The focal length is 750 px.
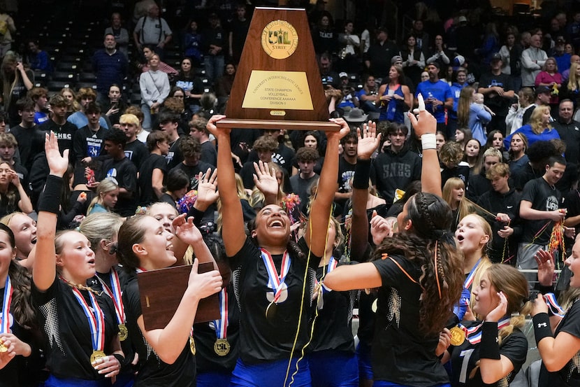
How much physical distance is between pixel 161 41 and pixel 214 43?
1.00 m

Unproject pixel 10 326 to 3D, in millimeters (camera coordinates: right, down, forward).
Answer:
(-1346, 639, 3596)

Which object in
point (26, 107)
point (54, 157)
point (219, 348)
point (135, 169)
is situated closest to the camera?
point (54, 157)

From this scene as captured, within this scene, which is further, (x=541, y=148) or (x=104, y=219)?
(x=541, y=148)

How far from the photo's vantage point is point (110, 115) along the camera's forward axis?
10.2m

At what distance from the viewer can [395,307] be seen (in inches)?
133

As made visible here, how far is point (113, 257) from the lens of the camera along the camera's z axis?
4.02 m

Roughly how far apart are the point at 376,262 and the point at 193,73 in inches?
382

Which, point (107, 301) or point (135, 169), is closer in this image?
point (107, 301)

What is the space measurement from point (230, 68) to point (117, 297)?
28.7ft

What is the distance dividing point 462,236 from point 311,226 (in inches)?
41.2

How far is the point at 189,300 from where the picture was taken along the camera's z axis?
312cm

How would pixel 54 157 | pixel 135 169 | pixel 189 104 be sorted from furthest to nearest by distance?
pixel 189 104 → pixel 135 169 → pixel 54 157

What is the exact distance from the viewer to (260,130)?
971 centimetres

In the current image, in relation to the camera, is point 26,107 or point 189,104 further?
point 189,104

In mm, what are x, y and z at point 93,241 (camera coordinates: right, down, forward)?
(-1052, 254, 3998)

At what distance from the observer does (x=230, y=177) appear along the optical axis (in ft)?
12.1

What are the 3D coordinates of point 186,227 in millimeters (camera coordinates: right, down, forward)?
(-504, 164, 3652)

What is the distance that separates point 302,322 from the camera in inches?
146

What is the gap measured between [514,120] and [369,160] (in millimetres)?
7815

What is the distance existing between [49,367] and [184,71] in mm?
8942

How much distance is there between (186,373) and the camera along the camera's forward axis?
336cm

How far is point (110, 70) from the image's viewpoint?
11.9 m
